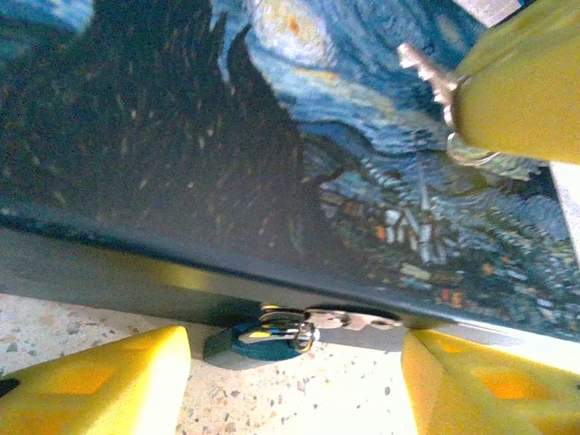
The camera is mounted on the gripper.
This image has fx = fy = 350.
the depth at point (312, 180) in cm? Just the number.
Answer: 6.7
In this picture, how far from the camera is the key seen at (433, 80) in cm? Just the number.
Answer: 8.2
Please report the distance between the lens and the padlock seen at (264, 336). In cm, please. Just the number.
Answer: 8.5
